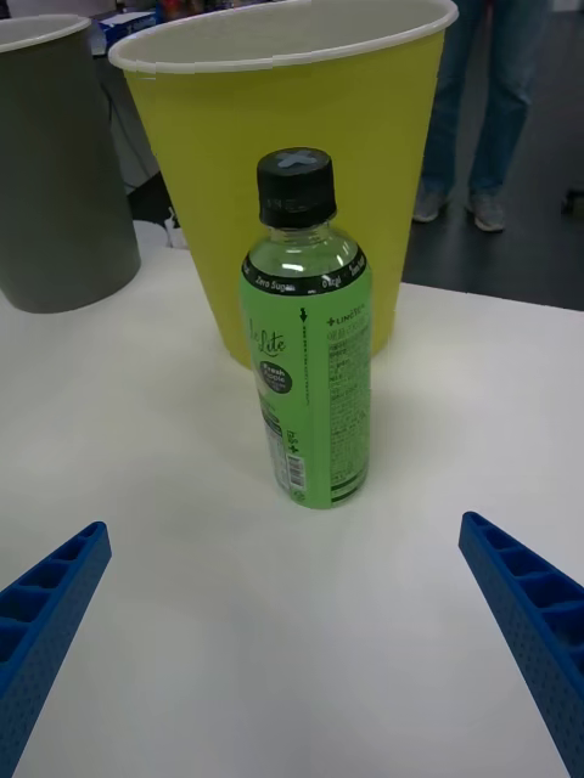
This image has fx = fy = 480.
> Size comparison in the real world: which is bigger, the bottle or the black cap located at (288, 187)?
the bottle
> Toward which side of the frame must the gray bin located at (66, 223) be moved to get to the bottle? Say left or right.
right
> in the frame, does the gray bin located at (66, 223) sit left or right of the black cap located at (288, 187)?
left
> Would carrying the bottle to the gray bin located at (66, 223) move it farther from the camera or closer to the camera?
farther
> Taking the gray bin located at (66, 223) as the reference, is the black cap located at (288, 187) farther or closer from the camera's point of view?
closer
